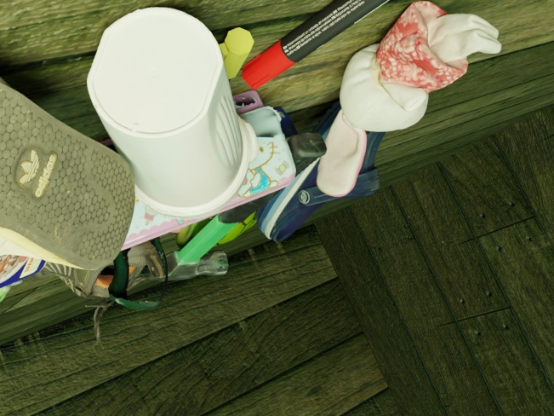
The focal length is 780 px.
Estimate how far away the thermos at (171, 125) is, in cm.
50.4
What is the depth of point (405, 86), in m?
0.63
